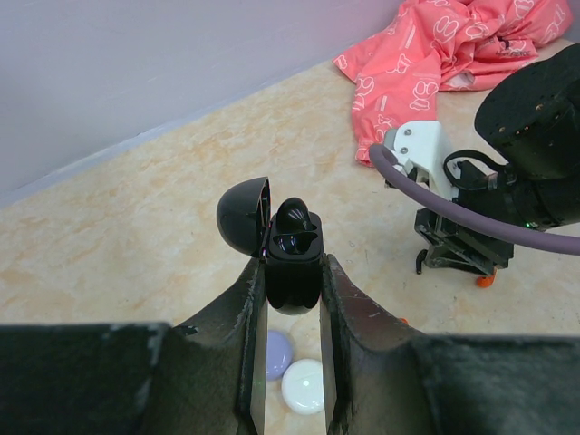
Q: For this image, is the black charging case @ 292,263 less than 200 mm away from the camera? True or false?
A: true
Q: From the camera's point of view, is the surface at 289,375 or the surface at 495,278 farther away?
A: the surface at 495,278
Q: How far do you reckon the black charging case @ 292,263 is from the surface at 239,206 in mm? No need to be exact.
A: ~26 mm
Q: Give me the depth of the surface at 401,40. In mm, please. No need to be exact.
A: ~609 mm
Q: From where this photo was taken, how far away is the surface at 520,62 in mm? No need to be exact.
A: ~589 mm
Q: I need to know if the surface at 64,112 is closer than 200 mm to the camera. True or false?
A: false
